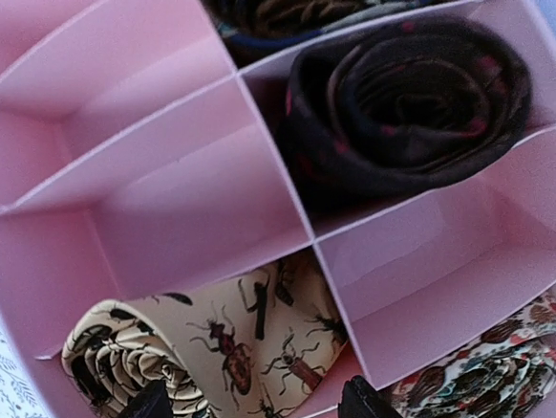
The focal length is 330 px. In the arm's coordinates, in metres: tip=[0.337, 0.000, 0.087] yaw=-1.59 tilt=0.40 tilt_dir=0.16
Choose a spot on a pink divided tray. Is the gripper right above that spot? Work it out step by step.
Pink divided tray: pixel (121, 171)
Where the gripper would land: (256, 394)
Gap right in the picture ≈ -0.067 m
Gap up in the picture ≈ 0.078 m
Picture right, in the arm's axes = (cos(yaw), sin(yaw)) = (cos(-1.59), sin(-1.59)) = (-0.019, -1.000)
Picture up, in the arm's axes = (-sin(yaw), cos(yaw)) = (1.000, -0.019)
Move = gap right × picture right + gap up × picture up = -0.067 × (-0.019, -1.000) + 0.078 × (1.000, -0.019) = (0.079, 0.066) m
Target = tip + move = (0.337, 0.000) + (0.079, 0.066) = (0.416, 0.066) m
Length of the move = √(0.079² + 0.066²) = 0.103 m
Lined up (within 0.02 m)? 0.103 ≥ 0.02, so no
